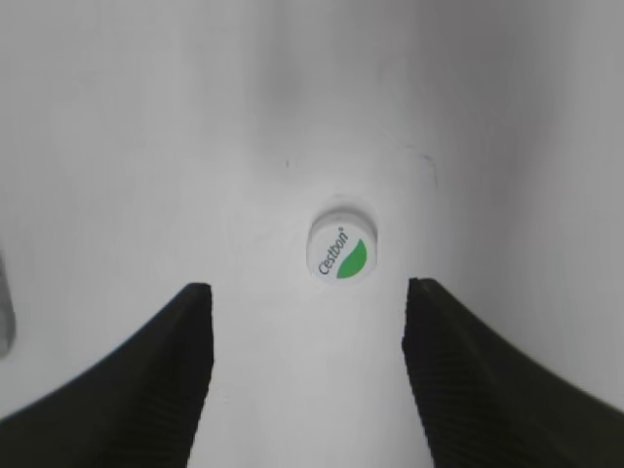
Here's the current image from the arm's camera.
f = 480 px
Point x=572, y=113 — depth, in cm?
=> approx. 18.6 centimeters
Say the depth of point x=20, y=289. (Unit: cm)
=> approx. 24.0 centimeters
Please report the distance between the lens and point x=31, y=131. (Unit: cm)
=> approx. 21.1 centimeters
